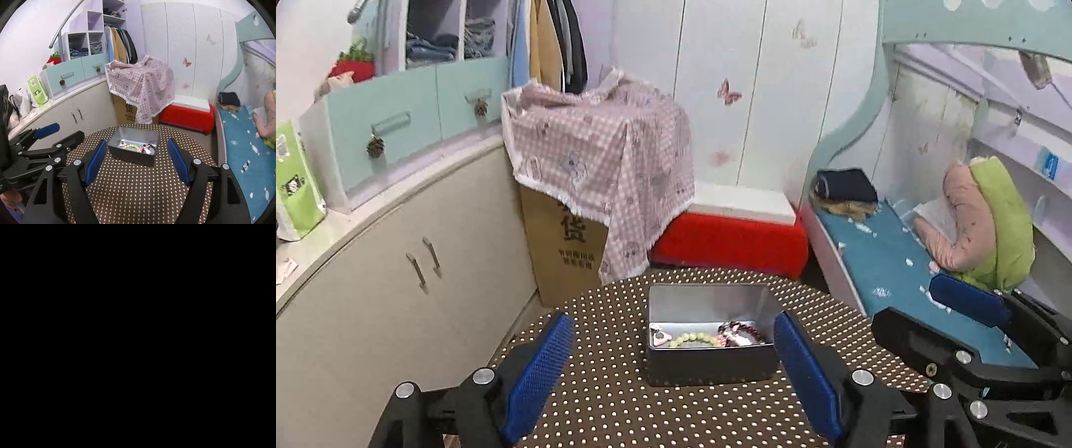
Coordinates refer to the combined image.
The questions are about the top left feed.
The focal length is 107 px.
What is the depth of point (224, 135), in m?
0.707
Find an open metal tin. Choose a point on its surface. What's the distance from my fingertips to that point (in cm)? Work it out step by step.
Where the fingertips would meet: at (136, 144), depth: about 12.9 cm
Open metal tin: at (133, 158), depth: about 29.7 cm
Forward = object depth - fingertip depth = 29.7 - 12.9 = 16.8 cm
Right of the fingertips: about -1.0 cm
Down from the fingertips: about 9.2 cm
Total distance = sqrt(forward^2 + right^2 + down^2) = sqrt(16.8^2 + (-1.0)^2 + 9.2^2) = 19.2 cm
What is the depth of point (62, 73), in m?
0.720
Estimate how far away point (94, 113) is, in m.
1.050
